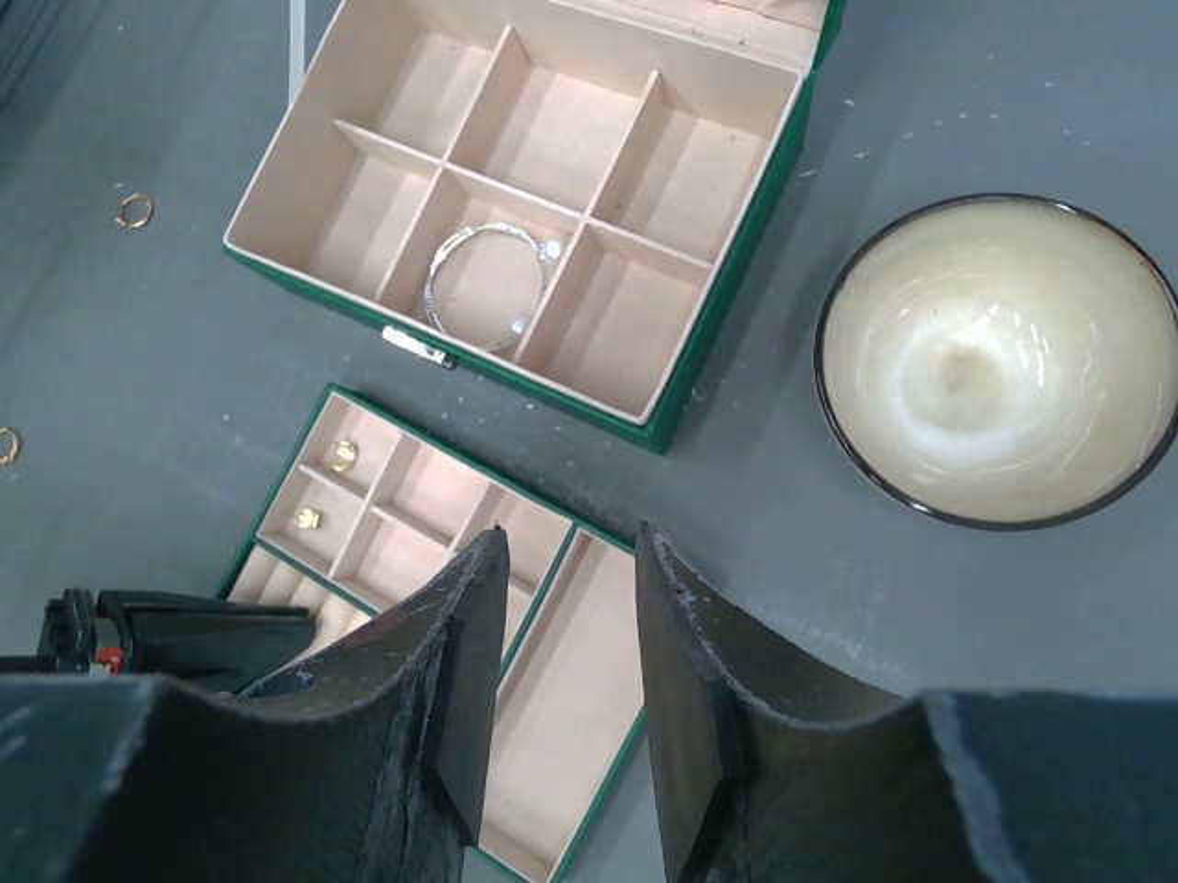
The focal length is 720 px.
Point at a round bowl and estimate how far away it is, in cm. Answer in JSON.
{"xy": [996, 354], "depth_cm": 31.4}
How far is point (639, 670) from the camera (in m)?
0.34
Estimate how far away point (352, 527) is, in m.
0.36
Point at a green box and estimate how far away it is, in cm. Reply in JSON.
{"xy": [623, 129], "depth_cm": 37.2}
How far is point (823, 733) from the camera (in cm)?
4.2
